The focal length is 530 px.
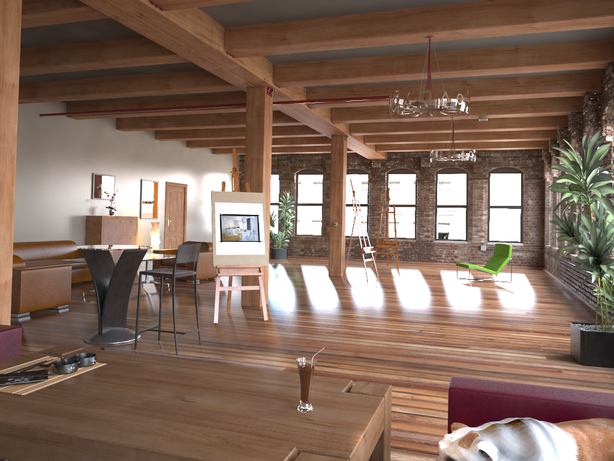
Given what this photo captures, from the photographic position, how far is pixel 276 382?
2.25 m

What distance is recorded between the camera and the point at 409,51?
672 cm

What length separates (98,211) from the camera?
11261mm

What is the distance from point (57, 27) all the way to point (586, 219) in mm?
6071

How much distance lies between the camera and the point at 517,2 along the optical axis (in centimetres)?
504

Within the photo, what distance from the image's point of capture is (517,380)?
420 centimetres

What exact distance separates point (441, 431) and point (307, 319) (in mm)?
3534

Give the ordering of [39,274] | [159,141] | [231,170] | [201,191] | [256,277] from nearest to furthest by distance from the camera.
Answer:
1. [39,274]
2. [256,277]
3. [159,141]
4. [201,191]
5. [231,170]

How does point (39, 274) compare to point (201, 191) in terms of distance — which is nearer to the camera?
point (39, 274)

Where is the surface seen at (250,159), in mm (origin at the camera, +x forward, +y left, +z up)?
(7477, 789, 655)

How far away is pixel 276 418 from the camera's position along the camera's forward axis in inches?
72.4

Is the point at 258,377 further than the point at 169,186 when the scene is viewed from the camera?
No

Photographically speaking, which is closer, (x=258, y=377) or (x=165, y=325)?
(x=258, y=377)

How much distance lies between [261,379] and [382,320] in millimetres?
4554

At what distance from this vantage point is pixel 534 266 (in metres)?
14.8

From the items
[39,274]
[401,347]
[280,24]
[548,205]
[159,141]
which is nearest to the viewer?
[401,347]

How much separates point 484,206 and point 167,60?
11260 millimetres

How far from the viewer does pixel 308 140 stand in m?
13.4

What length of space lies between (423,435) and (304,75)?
526cm

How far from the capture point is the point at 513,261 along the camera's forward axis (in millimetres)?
14958

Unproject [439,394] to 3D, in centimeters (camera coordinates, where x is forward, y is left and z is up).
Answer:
(384, -95, -136)

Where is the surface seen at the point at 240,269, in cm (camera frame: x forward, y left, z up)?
(648, 81, -77)

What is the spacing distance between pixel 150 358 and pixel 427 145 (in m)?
12.2
